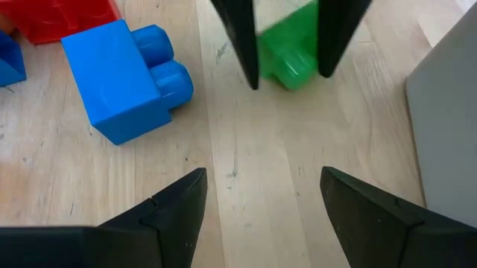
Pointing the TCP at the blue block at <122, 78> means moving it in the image up.
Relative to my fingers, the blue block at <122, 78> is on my left.
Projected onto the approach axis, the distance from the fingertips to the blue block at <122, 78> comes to 4.0 cm.
